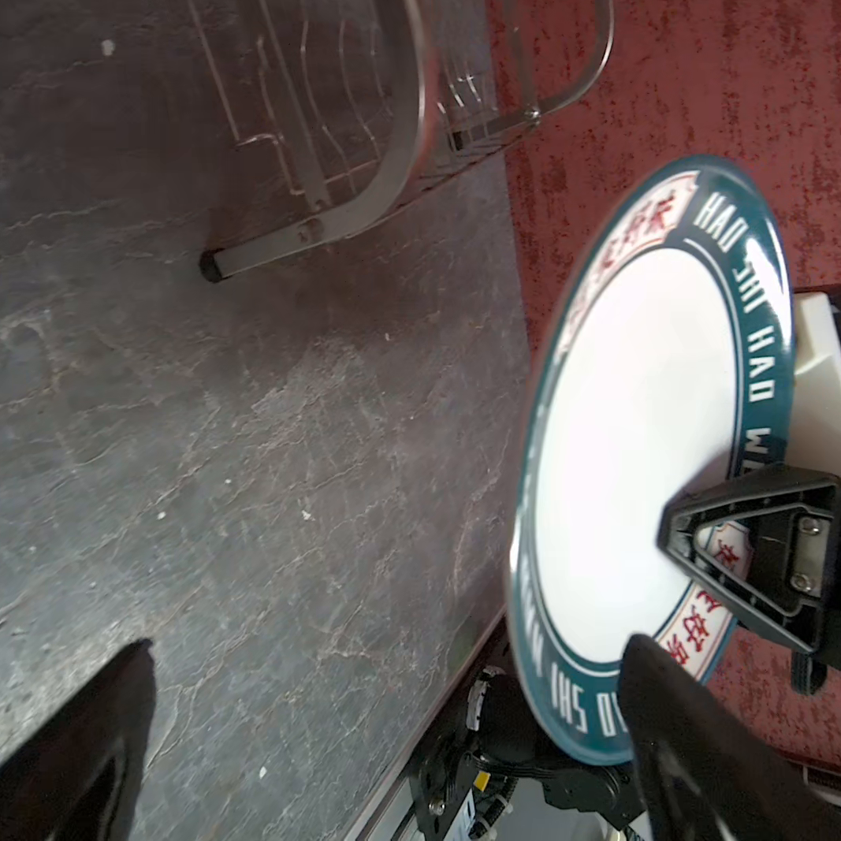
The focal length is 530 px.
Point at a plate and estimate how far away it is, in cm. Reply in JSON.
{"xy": [664, 373], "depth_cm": 18.6}
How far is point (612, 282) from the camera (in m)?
0.151
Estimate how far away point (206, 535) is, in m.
0.269
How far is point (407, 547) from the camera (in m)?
0.406
